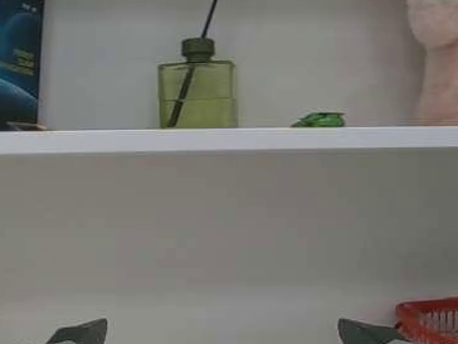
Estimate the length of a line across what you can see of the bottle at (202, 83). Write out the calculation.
Physical size ≈ 9.0 cm
Endpoints: (159, 83), (234, 83)
Size in pixels = 234 − 159 = 75 px
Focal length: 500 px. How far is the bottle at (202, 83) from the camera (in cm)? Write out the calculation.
Depth = focal length × physical size / size in pixels = 500 × 9.0 / 75 = 60.0 cm
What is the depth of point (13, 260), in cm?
64.8
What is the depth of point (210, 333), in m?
0.68
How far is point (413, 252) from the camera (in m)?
0.70
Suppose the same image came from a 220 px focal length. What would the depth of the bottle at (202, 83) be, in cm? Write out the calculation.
Depth = focal length × physical size / size in pixels = 220 × 9.0 / 75 = 26.4 cm
